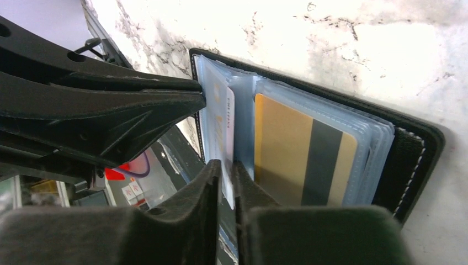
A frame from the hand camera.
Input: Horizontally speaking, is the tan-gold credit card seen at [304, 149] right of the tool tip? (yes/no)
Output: yes
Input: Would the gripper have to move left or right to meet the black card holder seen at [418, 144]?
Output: right
